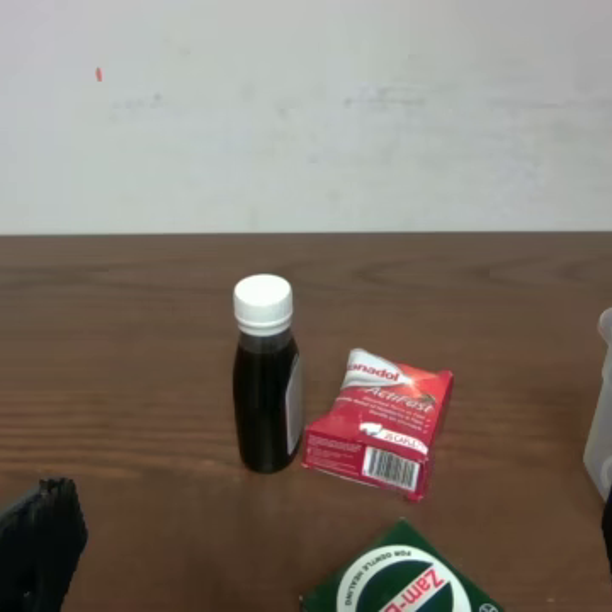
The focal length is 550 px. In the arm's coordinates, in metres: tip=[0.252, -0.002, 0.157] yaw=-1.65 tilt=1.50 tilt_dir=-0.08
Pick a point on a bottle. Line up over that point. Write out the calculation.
Bottle: at (267, 390)
Where the gripper would land: below the image
Error right in the image ≈ -0.028 m
Error up in the image ≈ 0.163 m
Image right, in the arm's axes = (cos(yaw), sin(yaw)) = (cos(-1.65), sin(-1.65)) = (-0.079, -0.997)
Image up, in the arm's axes = (-sin(yaw), cos(yaw)) = (0.997, -0.079)
Move = error right × image right + error up × image up = -0.028 × (-0.079, -0.997) + 0.163 × (0.997, -0.079) = (0.165, 0.015) m
Goal = tip + move = (0.252, -0.002) + (0.165, 0.015) = (0.417, 0.013) m
Length of the move = √(0.165² + 0.015²) = 0.166 m
Lined up already (within 0.02 m)? 0.166 ≥ 0.02, so no
